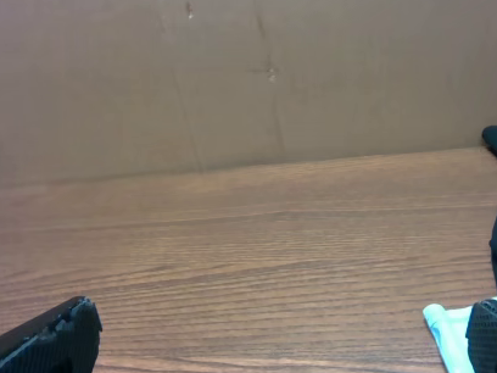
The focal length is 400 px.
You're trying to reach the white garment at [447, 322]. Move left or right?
Right, judging by the image.
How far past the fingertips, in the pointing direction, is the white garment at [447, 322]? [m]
0.158 m from the fingertips.
